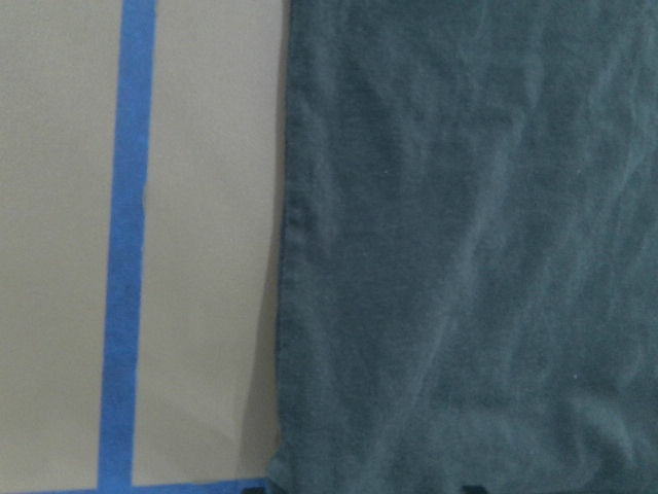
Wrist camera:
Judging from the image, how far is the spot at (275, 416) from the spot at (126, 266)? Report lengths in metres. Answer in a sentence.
As the crow flies, the spot at (275, 416) to the spot at (126, 266) is 0.067 m.

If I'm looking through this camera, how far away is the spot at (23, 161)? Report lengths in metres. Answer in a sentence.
The spot at (23, 161) has a depth from the camera of 0.136 m.

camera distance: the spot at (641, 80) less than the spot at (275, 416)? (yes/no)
no

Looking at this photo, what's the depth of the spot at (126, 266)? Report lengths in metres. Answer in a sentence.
By my estimate, the spot at (126, 266) is 0.144 m from the camera.

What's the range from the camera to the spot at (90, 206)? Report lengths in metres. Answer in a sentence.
The picture puts the spot at (90, 206) at a depth of 0.141 m.

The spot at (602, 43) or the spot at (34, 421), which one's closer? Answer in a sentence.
Measured from the camera, the closer of the spot at (34, 421) and the spot at (602, 43) is the spot at (34, 421).

